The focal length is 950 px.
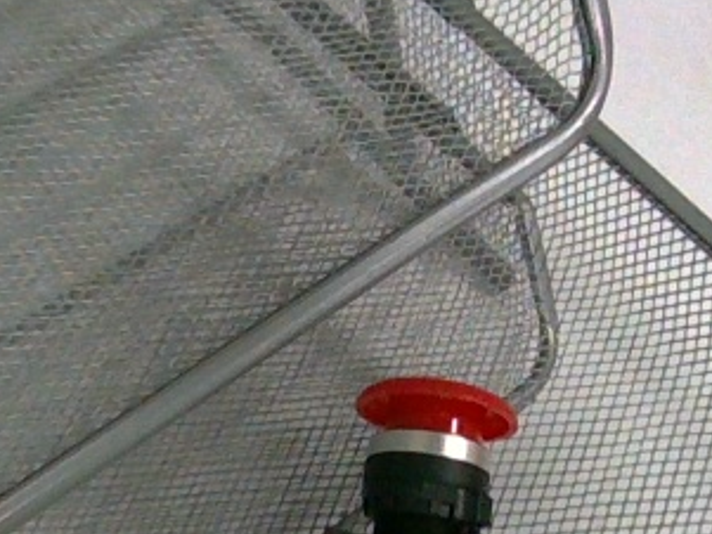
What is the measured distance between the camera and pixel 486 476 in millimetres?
232

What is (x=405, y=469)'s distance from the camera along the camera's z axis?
0.744ft

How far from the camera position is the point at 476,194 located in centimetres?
20.5

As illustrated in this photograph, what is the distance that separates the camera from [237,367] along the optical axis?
0.19m

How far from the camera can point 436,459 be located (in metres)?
0.23

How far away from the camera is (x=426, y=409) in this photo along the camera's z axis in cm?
23.4
